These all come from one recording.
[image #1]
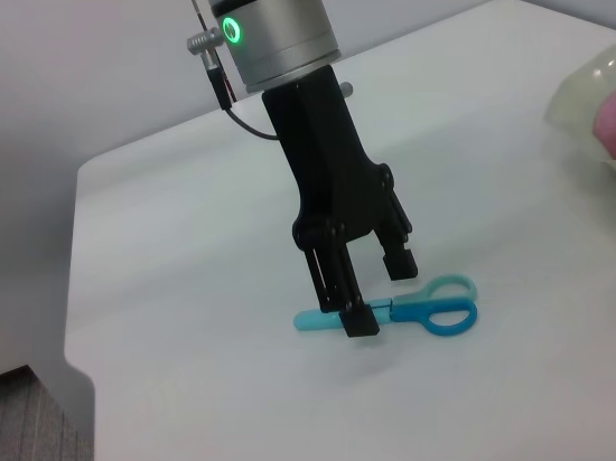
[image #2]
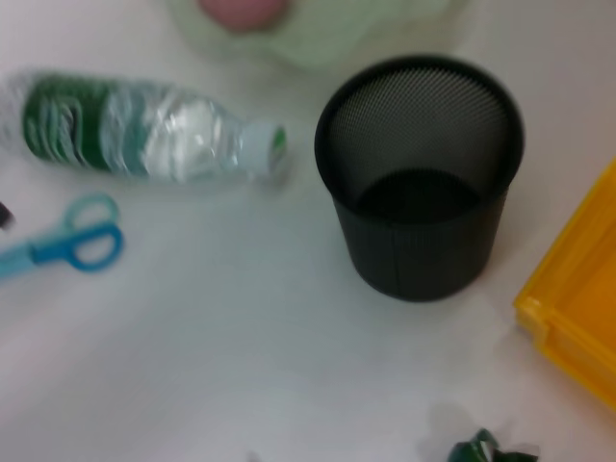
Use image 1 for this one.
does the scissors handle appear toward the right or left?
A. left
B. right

B.

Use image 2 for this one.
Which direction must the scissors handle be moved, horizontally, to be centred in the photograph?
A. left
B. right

B.

